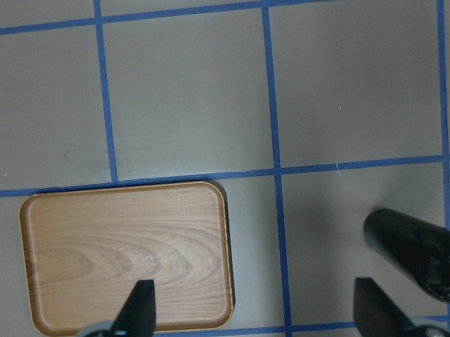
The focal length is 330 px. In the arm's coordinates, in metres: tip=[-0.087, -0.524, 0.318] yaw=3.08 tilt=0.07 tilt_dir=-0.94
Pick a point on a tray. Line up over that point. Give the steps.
Tray: at (93, 242)
Spot straight below the gripper: (245, 196)
Gap right in the picture: about -0.232 m
Gap up in the picture: about -0.068 m
Picture right, in the arm's axes = (cos(yaw), sin(yaw)) = (cos(3.08), sin(3.08)) = (-0.998, 0.062)
Picture up, in the arm's axes = (-sin(yaw), cos(yaw)) = (-0.062, -0.998)
Move = gap right * picture right + gap up * picture up = -0.232 * (-0.998, 0.062) + (-0.068) * (-0.062, -0.998) = (0.236, 0.053) m
Goal = tip + move = (-0.087, -0.524) + (0.236, 0.053) = (0.149, -0.471) m
Distance to move = sqrt(0.236^2 + 0.053^2) = 0.242 m
Already lined up (within 0.02 m)? 0.242 >= 0.02, so no
